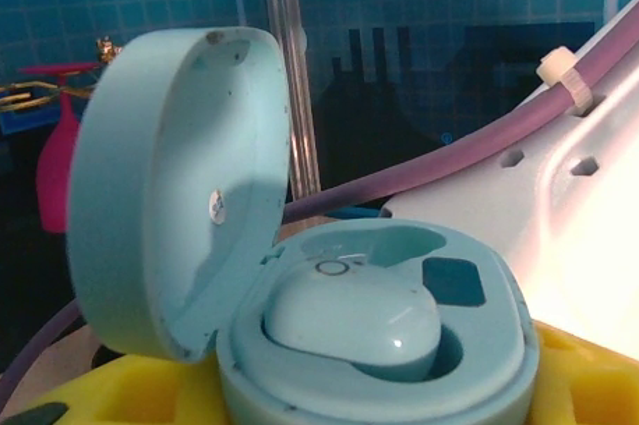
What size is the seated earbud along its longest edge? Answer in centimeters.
2.0 cm.
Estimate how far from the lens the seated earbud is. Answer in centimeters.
5.8 cm.
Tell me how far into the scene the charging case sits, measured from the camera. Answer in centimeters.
7.1 cm.
